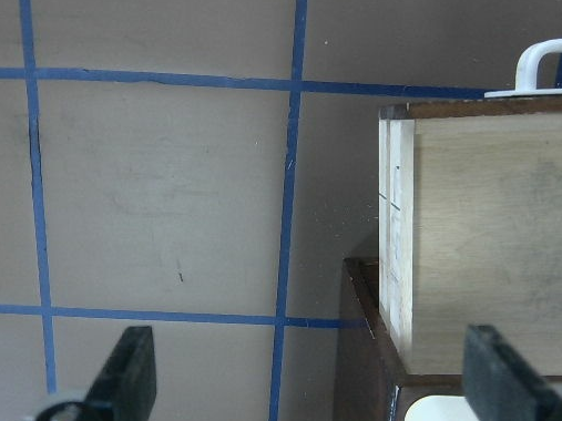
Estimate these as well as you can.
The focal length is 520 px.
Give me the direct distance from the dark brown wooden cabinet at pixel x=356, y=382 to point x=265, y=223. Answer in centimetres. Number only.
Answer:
16.8
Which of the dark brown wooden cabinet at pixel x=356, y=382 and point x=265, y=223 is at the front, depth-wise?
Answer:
dark brown wooden cabinet at pixel x=356, y=382
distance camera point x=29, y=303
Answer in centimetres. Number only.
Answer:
52.0
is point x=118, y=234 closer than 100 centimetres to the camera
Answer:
Yes.
